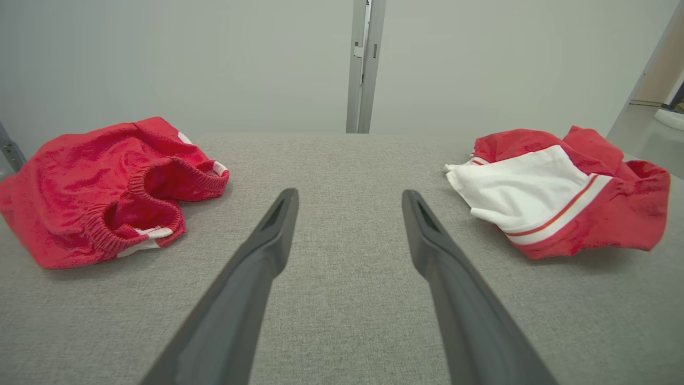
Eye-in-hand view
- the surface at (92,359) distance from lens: 16.4 cm
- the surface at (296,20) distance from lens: 65.3 cm
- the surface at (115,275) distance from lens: 21.3 cm
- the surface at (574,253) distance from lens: 23.7 cm
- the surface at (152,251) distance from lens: 23.5 cm
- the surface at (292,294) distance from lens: 21.0 cm
